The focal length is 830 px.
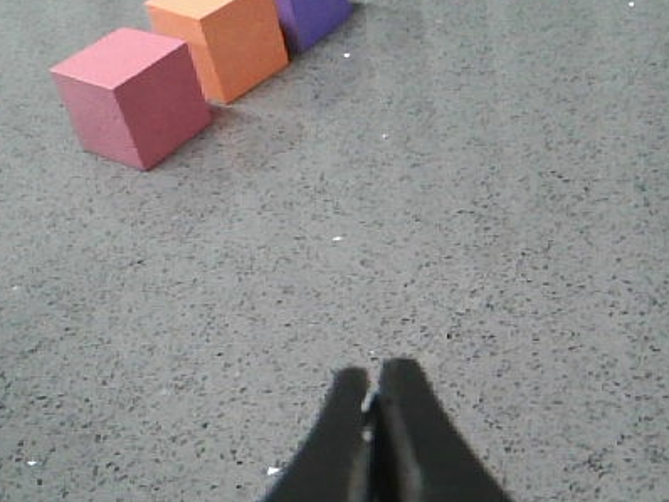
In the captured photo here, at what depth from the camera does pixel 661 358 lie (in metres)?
0.330

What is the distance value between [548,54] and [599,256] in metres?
0.193

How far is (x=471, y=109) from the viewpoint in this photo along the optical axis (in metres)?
0.491

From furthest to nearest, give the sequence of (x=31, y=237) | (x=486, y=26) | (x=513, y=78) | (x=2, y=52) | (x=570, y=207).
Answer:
1. (x=2, y=52)
2. (x=486, y=26)
3. (x=513, y=78)
4. (x=31, y=237)
5. (x=570, y=207)

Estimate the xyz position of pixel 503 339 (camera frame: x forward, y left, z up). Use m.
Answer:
(0.353, -0.072, -0.038)

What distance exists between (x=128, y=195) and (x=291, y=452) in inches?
8.56

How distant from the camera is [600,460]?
11.91 inches

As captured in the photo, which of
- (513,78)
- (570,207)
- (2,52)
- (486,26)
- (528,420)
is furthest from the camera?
(2,52)

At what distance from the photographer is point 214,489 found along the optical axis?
1.068 ft

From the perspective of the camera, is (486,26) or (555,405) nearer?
(555,405)

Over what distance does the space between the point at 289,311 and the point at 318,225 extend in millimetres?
61

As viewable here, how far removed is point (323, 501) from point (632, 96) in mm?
442

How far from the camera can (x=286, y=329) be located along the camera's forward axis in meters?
0.381

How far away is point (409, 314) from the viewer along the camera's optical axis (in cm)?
37.4

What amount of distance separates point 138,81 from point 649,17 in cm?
33.1

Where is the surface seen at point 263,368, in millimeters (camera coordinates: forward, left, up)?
(367, 31, -51)

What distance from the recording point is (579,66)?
505 mm

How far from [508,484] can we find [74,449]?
0.580 feet

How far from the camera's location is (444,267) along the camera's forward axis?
1.286 feet

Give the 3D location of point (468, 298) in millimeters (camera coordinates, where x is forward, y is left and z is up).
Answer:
(375, -61, -21)

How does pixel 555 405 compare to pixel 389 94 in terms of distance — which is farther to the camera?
pixel 389 94

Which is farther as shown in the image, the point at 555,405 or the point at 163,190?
the point at 163,190

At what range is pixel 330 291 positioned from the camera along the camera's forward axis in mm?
395
